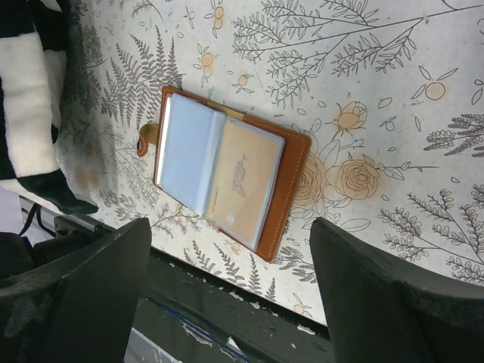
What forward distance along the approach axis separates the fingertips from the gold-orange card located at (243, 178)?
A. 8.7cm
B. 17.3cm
A
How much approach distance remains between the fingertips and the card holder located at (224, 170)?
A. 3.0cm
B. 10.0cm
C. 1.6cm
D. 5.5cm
B
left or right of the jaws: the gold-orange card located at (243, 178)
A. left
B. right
B
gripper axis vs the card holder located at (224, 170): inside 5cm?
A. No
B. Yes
A
